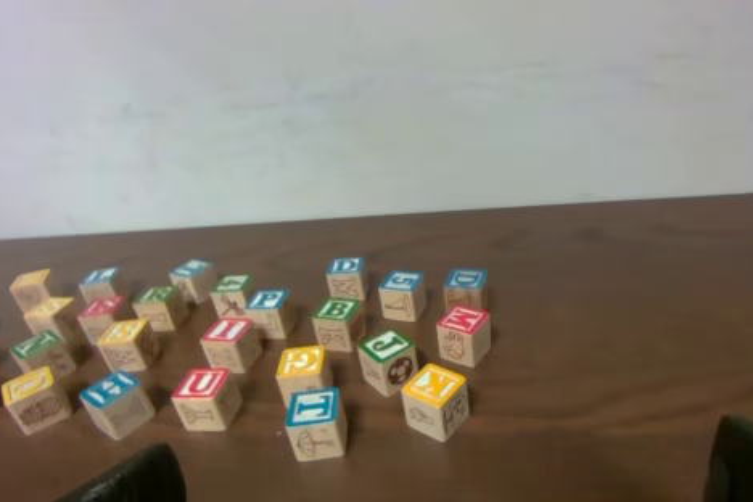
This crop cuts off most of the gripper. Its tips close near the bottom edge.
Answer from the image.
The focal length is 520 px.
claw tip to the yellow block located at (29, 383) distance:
391 millimeters
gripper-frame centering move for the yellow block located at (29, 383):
left by 284 millimeters, down by 142 millimeters
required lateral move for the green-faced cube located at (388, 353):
left
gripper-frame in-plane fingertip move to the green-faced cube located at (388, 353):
left by 30 millimeters, down by 116 millimeters
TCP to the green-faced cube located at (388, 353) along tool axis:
230 millimeters
